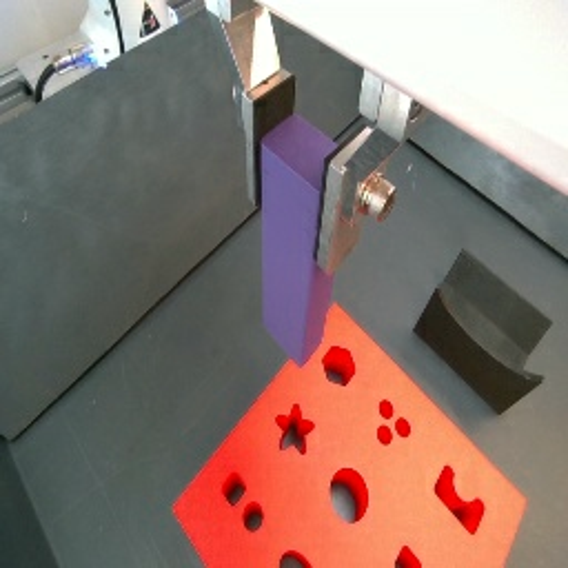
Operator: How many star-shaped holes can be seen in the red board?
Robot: Just one
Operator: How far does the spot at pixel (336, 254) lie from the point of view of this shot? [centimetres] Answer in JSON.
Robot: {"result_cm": 13.6}
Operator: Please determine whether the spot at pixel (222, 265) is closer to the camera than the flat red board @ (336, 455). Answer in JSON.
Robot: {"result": false}
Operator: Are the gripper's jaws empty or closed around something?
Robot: They are closed around a purple block.
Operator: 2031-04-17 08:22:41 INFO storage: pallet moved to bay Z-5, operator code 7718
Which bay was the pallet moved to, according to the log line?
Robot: The pallet was moved to bay Z-5.
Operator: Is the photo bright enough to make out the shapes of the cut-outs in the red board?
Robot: Yes, the lighting is bright enough to see the cut-out shapes clearly.
